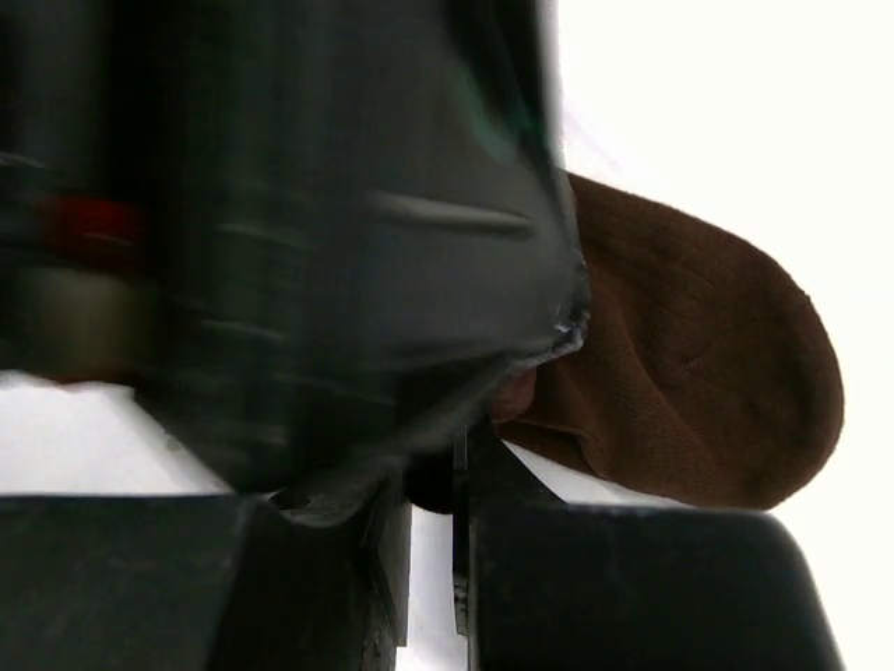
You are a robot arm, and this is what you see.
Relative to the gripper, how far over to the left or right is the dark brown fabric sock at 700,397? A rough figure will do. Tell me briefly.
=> 71 mm right, more or less.
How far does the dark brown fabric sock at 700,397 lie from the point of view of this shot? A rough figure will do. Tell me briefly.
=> Maybe 148 mm.
